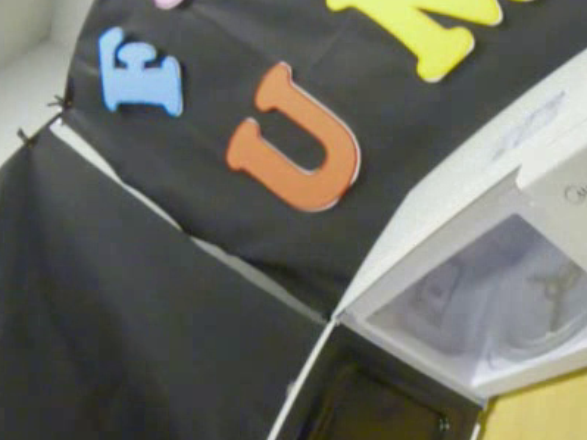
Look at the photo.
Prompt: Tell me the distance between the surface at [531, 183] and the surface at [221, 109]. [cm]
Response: Around 86.3 cm, point to point.

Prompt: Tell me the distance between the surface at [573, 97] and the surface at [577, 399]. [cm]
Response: Around 34.0 cm, point to point.

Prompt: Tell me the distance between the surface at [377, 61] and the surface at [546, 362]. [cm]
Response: Around 60.6 cm, point to point.

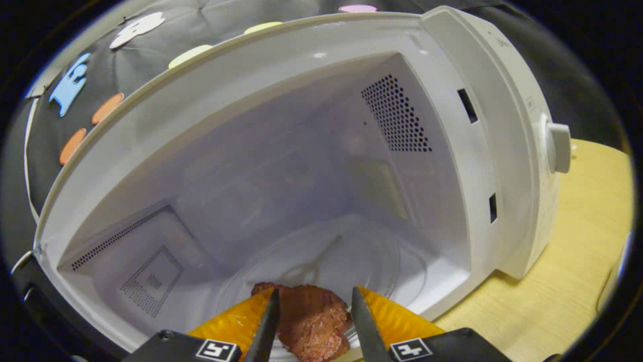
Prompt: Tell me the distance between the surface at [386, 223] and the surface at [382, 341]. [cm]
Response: Around 17.9 cm, point to point.

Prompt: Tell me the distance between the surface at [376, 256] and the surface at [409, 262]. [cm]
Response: Around 3.9 cm, point to point.

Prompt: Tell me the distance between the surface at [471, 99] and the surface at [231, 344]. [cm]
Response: Around 17.9 cm, point to point.

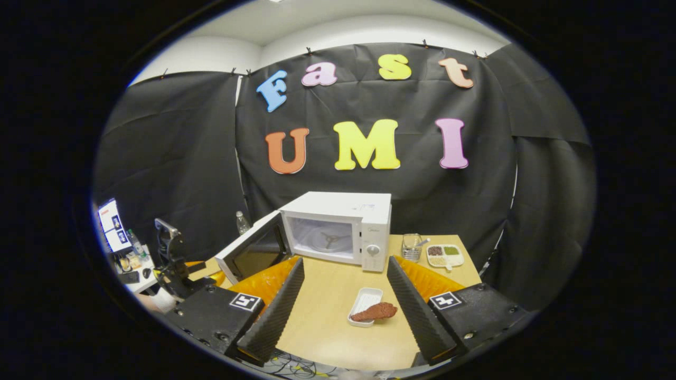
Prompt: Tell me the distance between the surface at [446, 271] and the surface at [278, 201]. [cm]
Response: Around 106.5 cm, point to point.

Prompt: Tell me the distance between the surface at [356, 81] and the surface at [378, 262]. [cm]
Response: Around 104.7 cm, point to point.

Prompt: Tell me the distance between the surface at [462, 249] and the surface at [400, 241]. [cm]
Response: Around 33.2 cm, point to point.

